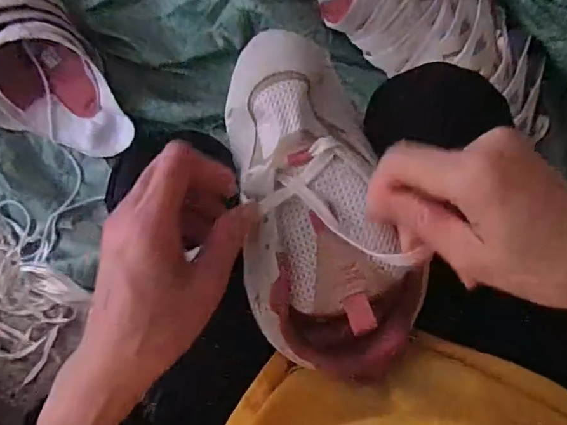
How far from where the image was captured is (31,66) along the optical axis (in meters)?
0.735

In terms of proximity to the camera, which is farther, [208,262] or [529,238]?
[208,262]

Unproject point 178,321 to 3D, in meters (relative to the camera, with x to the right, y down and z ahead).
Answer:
(-0.055, 0.058, 0.264)

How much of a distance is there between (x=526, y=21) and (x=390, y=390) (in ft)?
1.833

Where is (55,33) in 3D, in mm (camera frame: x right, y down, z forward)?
(-306, -242, 683)

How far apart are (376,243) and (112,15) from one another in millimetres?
655

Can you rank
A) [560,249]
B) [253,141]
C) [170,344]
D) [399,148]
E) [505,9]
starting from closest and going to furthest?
[560,249] → [399,148] → [170,344] → [253,141] → [505,9]

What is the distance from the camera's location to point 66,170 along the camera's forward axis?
774mm

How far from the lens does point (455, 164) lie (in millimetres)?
221

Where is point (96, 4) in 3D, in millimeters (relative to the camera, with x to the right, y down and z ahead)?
(-283, -317, 768)

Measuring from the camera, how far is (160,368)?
26.0 cm

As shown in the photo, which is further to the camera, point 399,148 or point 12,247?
point 12,247

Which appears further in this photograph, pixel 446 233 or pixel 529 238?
pixel 446 233

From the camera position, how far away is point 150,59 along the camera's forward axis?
0.758 metres

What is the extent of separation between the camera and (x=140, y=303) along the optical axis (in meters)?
0.245

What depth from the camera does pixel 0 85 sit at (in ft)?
2.348

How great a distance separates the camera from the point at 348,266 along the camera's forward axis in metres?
0.297

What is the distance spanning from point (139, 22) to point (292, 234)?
0.596 m

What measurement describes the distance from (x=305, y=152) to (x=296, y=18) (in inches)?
18.48

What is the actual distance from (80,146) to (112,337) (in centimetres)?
58.7

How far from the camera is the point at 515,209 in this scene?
211 millimetres

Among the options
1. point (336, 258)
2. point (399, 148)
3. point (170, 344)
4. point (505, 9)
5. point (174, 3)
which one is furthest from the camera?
point (174, 3)

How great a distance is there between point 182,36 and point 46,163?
0.283 metres
